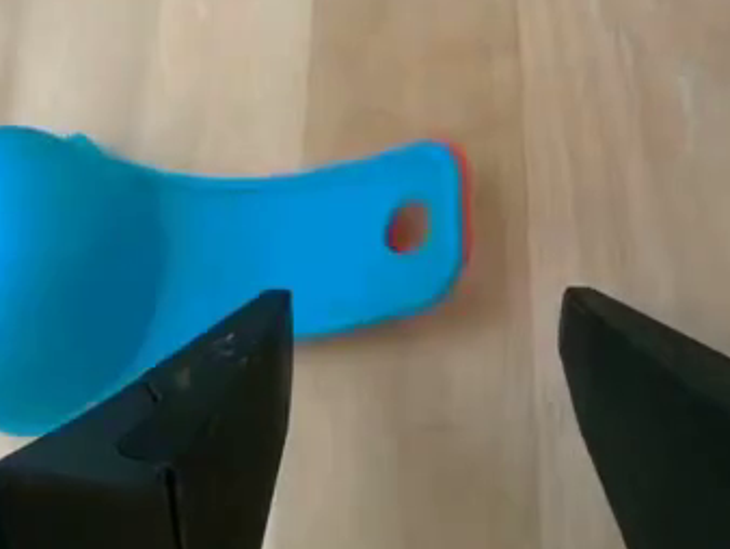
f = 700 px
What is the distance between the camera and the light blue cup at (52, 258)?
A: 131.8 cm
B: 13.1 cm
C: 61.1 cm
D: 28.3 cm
B: 13.1 cm
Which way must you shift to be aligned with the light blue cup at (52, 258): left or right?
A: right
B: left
B: left
